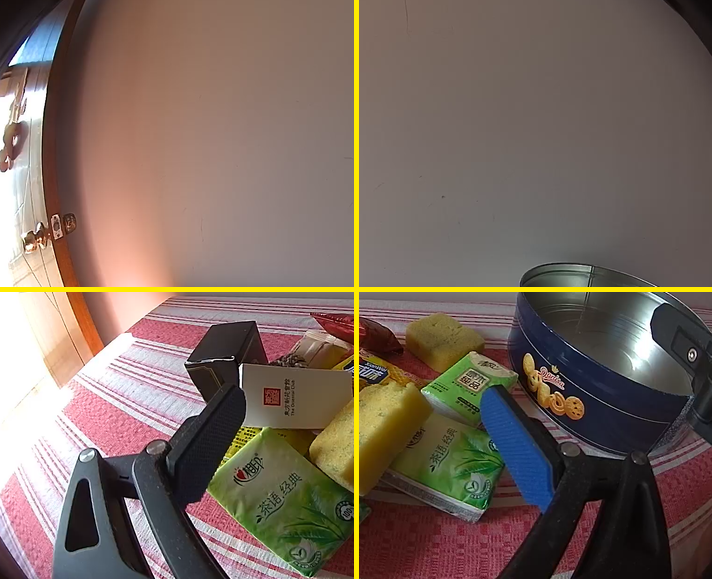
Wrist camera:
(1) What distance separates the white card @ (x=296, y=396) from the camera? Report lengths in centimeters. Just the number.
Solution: 16.4
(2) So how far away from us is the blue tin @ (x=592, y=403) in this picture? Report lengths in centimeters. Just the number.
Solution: 13.5
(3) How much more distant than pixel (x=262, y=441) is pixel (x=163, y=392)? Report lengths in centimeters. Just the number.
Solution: 9.7
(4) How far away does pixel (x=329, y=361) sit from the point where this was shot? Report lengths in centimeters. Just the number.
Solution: 23.4
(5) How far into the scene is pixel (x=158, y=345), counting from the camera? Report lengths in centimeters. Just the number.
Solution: 30.5
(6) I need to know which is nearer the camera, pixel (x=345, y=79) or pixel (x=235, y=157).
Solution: pixel (x=345, y=79)
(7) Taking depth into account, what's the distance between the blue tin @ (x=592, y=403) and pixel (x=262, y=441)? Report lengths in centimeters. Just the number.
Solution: 21.5
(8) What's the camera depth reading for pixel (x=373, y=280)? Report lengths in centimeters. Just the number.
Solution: 40.2
